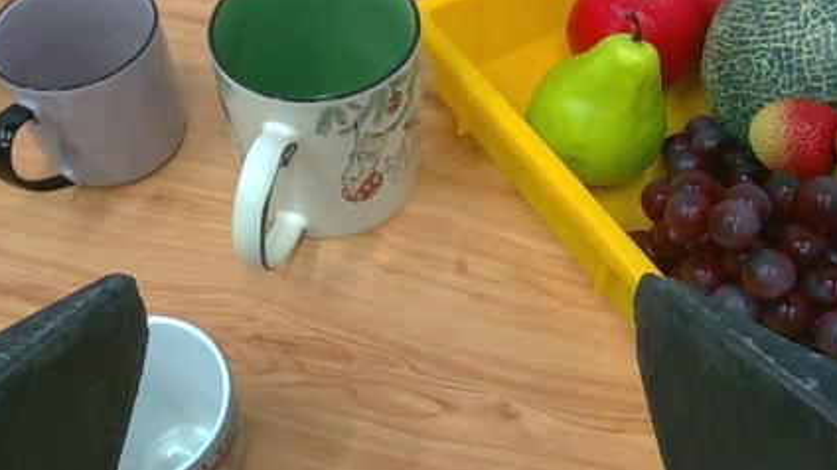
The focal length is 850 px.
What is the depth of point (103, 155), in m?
0.455
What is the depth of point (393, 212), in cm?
46.9
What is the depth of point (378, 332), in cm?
42.8
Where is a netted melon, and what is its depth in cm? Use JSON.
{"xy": [832, 28], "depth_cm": 39.2}
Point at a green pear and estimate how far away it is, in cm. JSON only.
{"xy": [599, 101], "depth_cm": 42.7}
